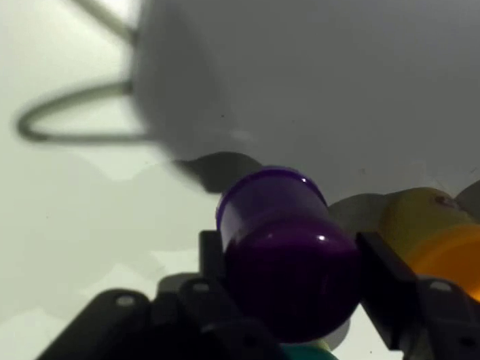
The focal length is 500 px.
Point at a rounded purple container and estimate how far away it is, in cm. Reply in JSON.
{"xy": [293, 257], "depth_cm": 15.1}
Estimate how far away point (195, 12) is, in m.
0.208
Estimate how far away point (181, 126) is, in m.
0.229
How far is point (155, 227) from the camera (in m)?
0.252
